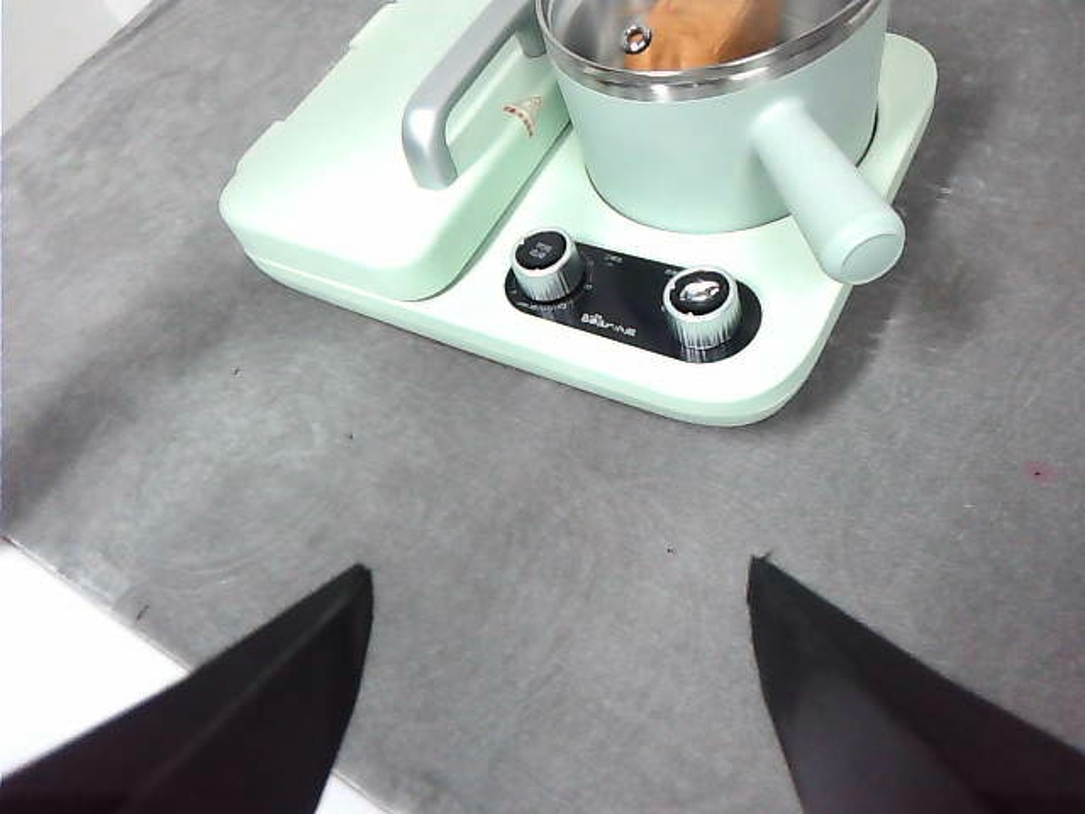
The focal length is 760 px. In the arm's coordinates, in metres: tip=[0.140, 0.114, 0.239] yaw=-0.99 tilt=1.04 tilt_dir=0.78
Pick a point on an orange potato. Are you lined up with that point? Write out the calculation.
Orange potato: at (704, 26)
Going straight down, the gripper lands: below the image
Error right in the image ≈ 0.043 m
Error up in the image ≈ 0.284 m
Image right, in the arm's axes = (cos(yaw), sin(yaw)) = (cos(-0.99), sin(-0.99)) = (0.549, -0.836)
Image up, in the arm's axes = (-sin(yaw), cos(yaw)) = (0.836, 0.549)
Move = error right · image right + error up · image up = 0.043 · (0.549, -0.836) + 0.284 · (0.836, 0.549) = (0.261, 0.120) m
Goal = tip + move = (0.140, 0.114) + (0.261, 0.120) = (0.401, 0.234) m
Distance to move = √(0.261² + 0.120²) = 0.287 m
Lined up (within 0.02 m)? 0.287 ≥ 0.02, so no
